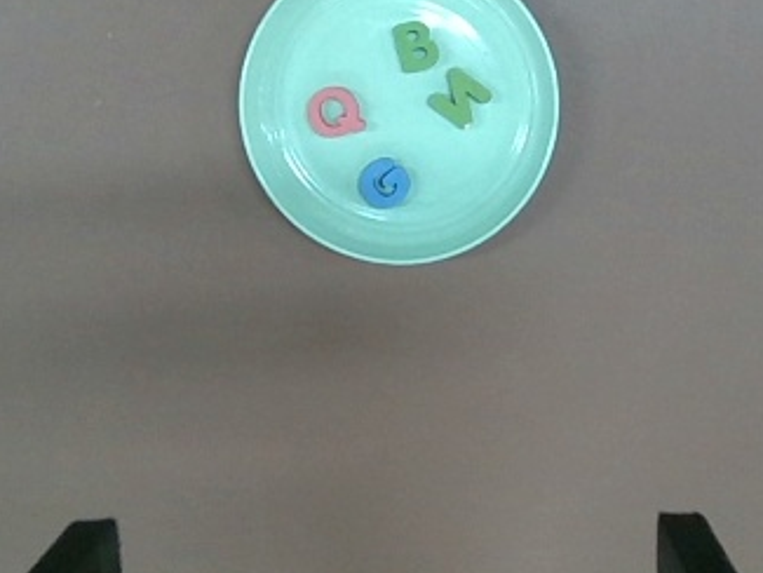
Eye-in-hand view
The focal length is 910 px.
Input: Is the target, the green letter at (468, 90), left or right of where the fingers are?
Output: right
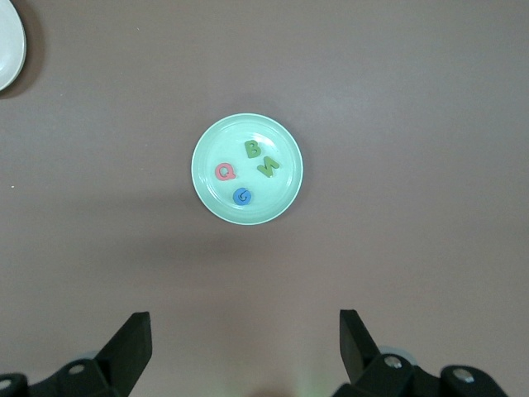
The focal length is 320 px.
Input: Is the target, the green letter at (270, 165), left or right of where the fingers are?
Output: right
